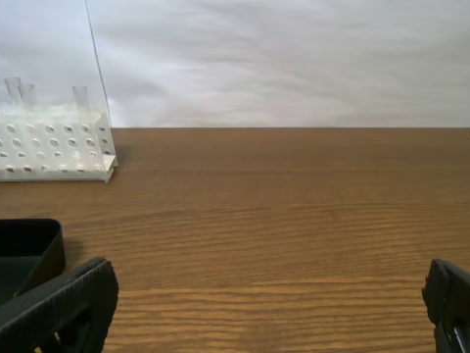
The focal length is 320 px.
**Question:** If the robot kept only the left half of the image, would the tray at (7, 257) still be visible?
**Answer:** Yes.

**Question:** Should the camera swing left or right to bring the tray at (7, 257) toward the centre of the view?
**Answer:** Left.

